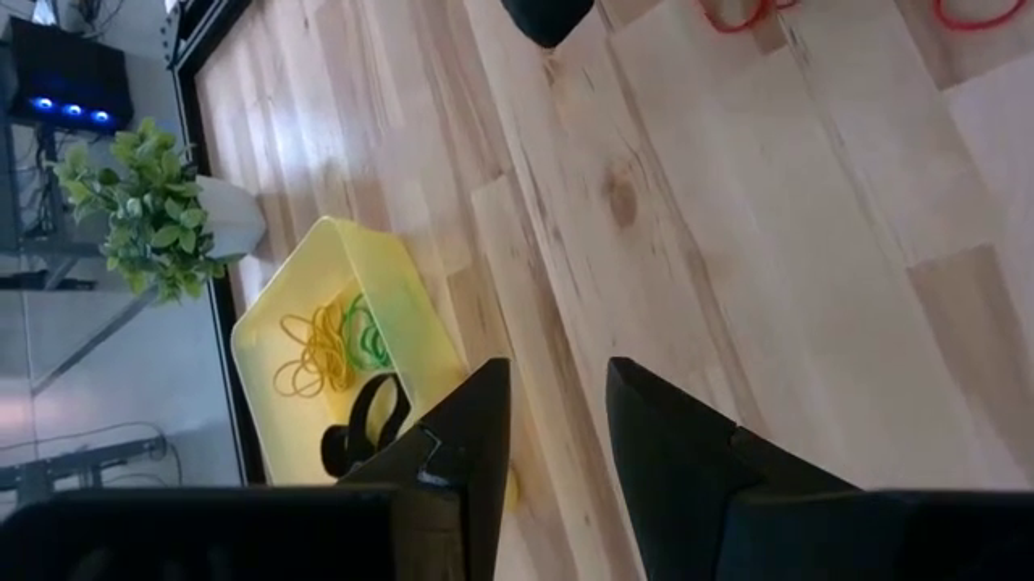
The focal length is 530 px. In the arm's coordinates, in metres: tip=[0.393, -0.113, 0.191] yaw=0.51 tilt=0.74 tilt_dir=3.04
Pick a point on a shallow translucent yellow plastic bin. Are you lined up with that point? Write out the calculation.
Shallow translucent yellow plastic bin: at (293, 296)
Going straight down, the gripper lands at: (775, 347)
Gap right in the image ≈ -0.378 m
Gap up in the image ≈ 0.036 m
Image right, in the arm's axes = (cos(yaw), sin(yaw)) = (cos(0.51), sin(0.51)) = (0.873, 0.488)
Image up, in the arm's axes = (-sin(yaw), cos(yaw)) = (-0.488, 0.873)
Move = gap right × image right + gap up × image up = -0.378 × (0.873, 0.488) + 0.036 × (-0.488, 0.873) = (-0.348, -0.153) m
Target = tip + move = (0.393, -0.113) + (-0.348, -0.153) = (0.045, -0.266) m
Length of the move = √((-0.348)² + (-0.153)²) = 0.380 m
Lined up (within 0.02 m)? 0.380 ≥ 0.02, so no
